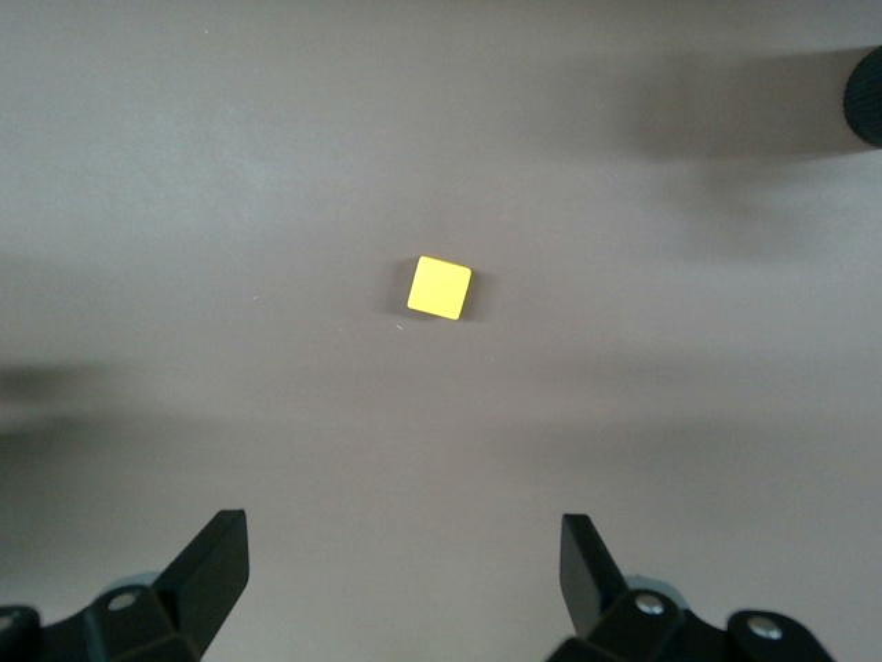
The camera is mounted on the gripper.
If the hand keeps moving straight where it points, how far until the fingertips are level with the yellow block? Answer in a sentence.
Along the tool axis, the yellow block sits beyond the tool tip by 0.342 m.
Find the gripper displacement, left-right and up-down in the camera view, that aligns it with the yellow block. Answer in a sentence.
The planar move that aligns the end effector with the yellow block is 0.009 m to the right and 0.062 m up.
